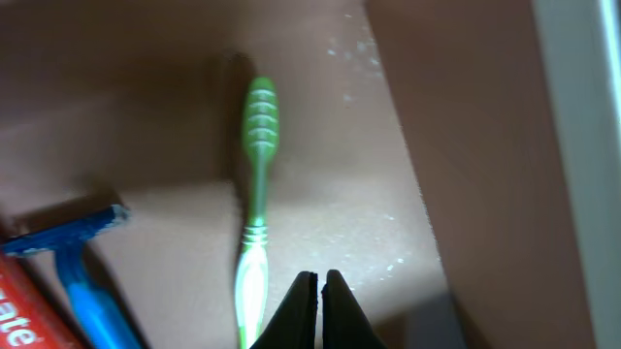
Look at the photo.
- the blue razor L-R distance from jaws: left by 9 cm
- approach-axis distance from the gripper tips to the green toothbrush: 4 cm
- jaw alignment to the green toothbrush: left by 2 cm, then up by 4 cm
